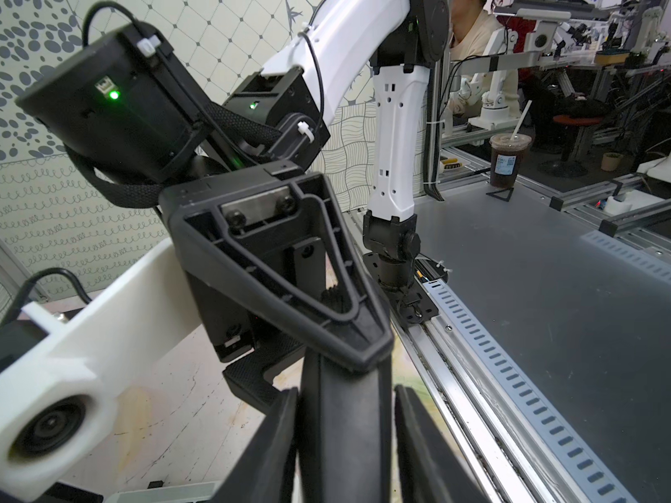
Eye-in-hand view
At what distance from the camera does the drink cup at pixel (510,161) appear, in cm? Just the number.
72.7
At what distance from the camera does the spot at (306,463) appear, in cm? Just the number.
7.6
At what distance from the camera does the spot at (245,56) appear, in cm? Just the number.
55.7
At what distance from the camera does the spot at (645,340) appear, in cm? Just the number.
38.4
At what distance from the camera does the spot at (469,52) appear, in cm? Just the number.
65.6
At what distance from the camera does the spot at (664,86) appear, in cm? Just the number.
209.8
